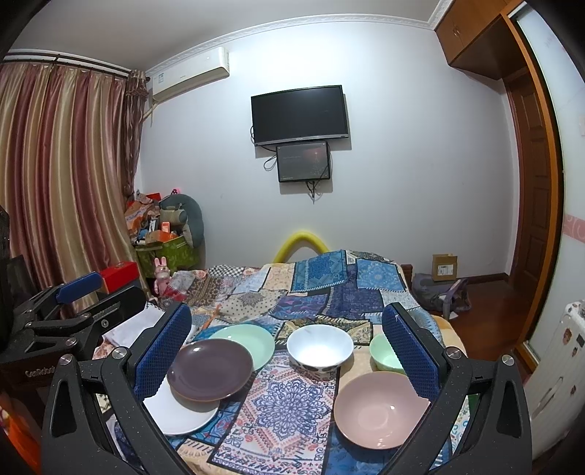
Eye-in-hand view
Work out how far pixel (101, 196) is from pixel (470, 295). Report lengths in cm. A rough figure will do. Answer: 324 cm
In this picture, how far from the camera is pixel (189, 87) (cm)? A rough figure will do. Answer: 165 cm
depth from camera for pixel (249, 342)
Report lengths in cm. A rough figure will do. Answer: 53 cm
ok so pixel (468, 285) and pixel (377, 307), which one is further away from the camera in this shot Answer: Pixel (468, 285)
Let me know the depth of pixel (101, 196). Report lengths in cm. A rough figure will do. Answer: 139 cm
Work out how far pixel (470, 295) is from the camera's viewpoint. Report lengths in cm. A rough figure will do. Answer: 144 cm
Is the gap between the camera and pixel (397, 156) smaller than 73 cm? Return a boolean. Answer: False
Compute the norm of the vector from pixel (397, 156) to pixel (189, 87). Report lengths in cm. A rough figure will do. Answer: 197 cm
